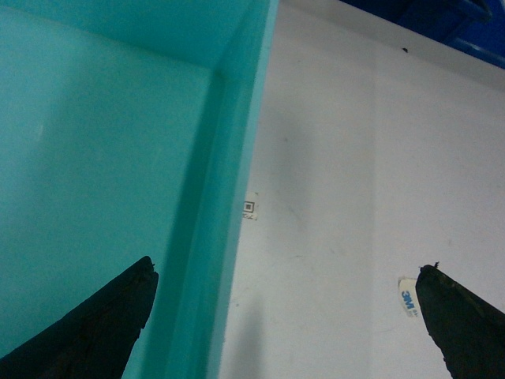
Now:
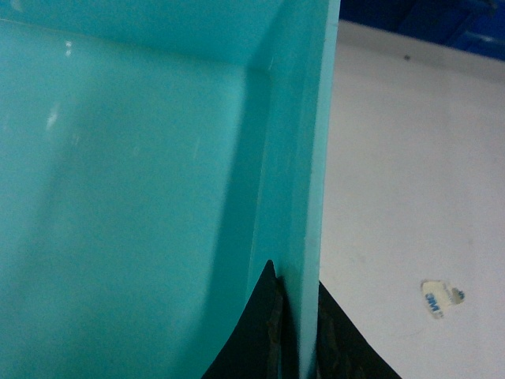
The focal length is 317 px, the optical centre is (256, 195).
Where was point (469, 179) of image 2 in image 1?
[453, 180]
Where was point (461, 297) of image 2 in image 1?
hidden
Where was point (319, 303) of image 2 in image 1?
on the gripper
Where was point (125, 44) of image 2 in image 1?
out of view
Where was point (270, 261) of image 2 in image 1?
on the gripper
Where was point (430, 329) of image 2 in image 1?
[403, 326]
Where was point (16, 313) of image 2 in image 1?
out of view
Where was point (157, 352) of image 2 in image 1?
hidden
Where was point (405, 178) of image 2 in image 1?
[393, 173]
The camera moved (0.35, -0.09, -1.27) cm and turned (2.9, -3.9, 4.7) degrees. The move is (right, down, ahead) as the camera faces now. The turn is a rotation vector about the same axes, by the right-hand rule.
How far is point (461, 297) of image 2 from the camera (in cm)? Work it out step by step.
Same point in image 1: hidden, so can't triangulate
Depth by eye ≈ 24.2 cm
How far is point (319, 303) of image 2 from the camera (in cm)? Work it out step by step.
Same point in image 1: it moves with the camera, so can't triangulate
Depth by eye ≈ 7.5 cm
